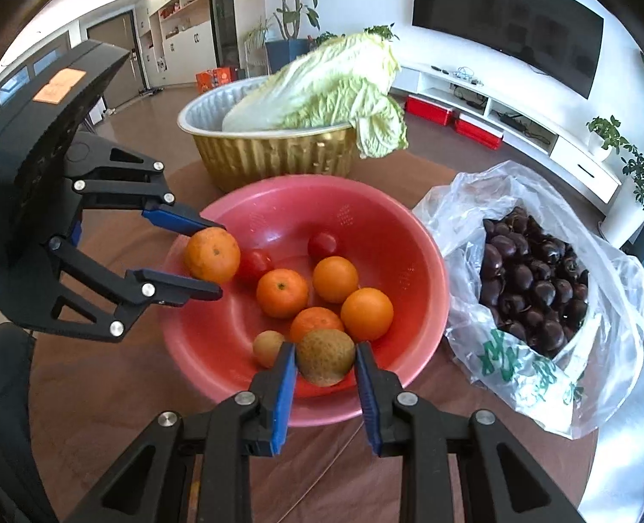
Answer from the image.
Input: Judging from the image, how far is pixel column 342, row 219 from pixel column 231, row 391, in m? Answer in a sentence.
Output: Pixel column 342, row 219 and pixel column 231, row 391 sit about 0.168 m from each other.
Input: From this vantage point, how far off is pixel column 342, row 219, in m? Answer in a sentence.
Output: Pixel column 342, row 219 sits 0.232 m from the camera.
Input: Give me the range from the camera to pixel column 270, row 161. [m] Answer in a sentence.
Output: Pixel column 270, row 161 appears at a camera distance of 0.243 m.
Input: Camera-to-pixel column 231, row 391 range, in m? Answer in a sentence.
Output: Measured from the camera, pixel column 231, row 391 is 0.115 m away.
